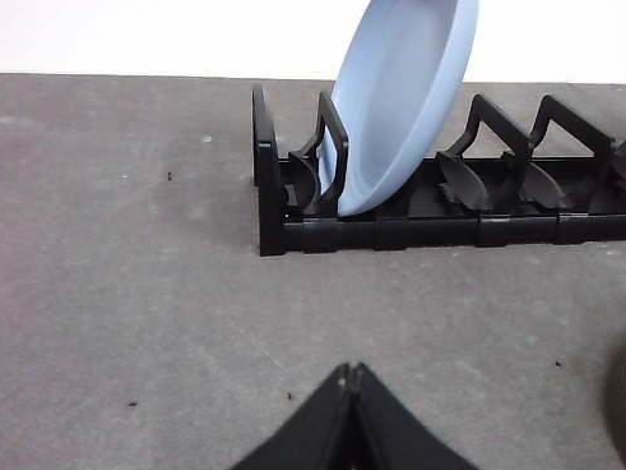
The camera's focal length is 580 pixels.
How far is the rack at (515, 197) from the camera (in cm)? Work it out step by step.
Physical size ≈ 10.1 cm
Opposite edges: (499, 109), (503, 246)
Size in the image = √((503 - 499)² + (246 - 109)²) = 137 px
Distance = focal length · physical size / size in the image = 580 · 10.1 / 137 = 42.8 cm
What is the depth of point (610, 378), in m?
0.310
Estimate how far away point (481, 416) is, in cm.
28.0
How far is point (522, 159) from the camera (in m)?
0.392
